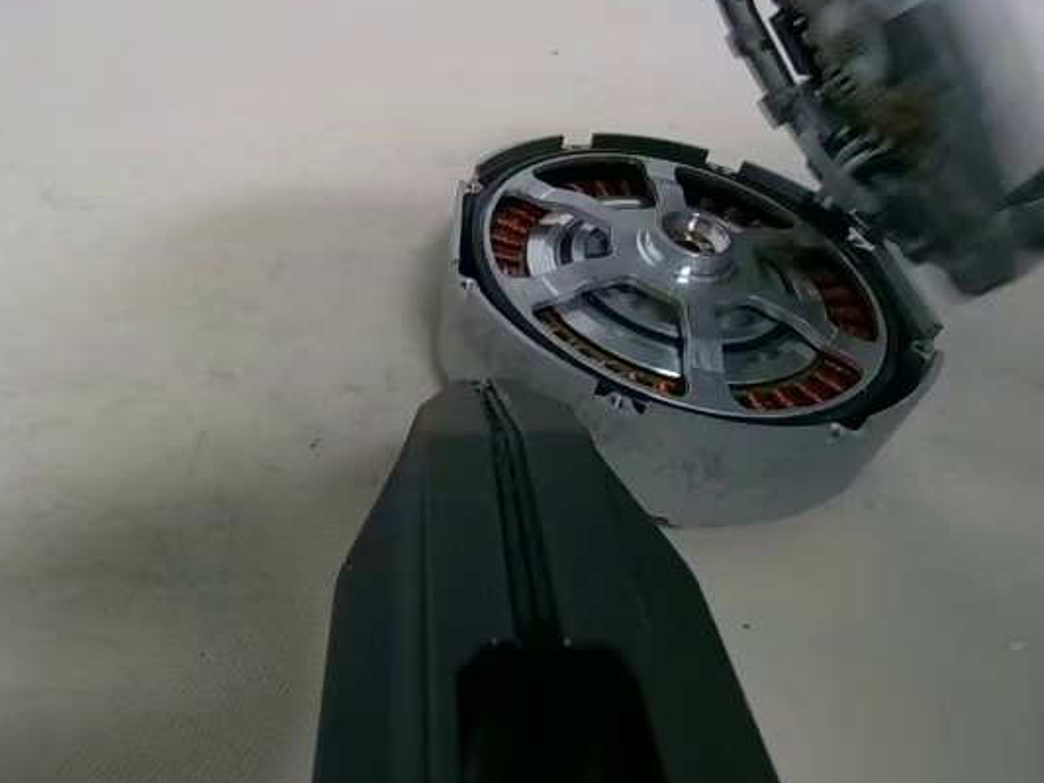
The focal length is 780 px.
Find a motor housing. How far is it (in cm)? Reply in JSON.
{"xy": [682, 466], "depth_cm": 12.2}
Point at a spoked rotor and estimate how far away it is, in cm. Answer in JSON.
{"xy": [694, 278], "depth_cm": 13.8}
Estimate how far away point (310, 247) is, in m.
0.177
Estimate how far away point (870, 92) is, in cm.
11.1
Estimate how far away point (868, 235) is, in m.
0.146
